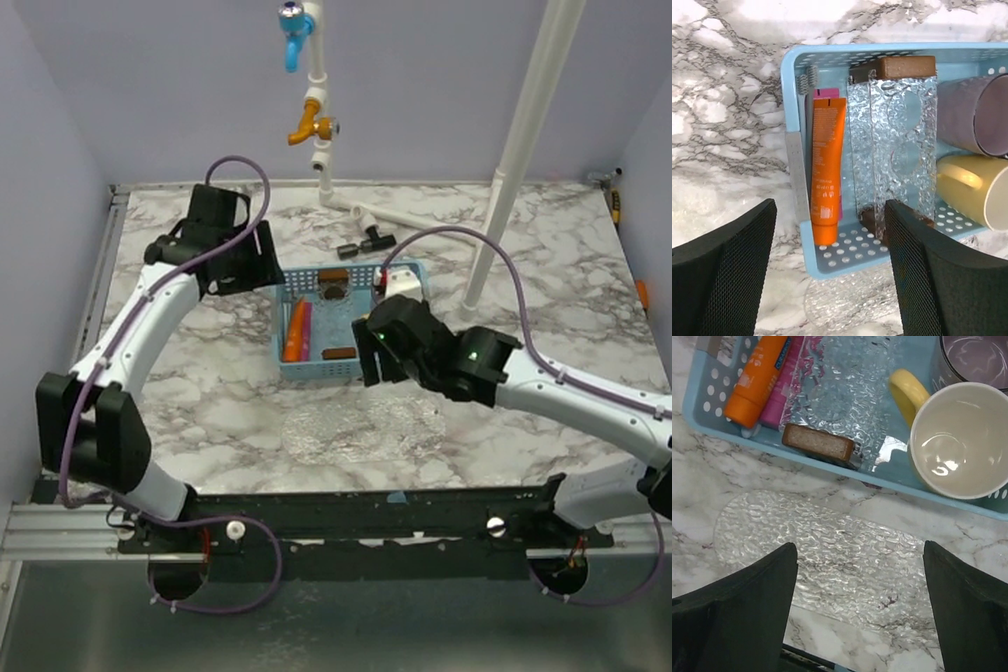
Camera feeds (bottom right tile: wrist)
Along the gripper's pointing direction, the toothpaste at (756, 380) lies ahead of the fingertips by 17.7 centimeters.
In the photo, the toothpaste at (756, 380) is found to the left of the gripper.
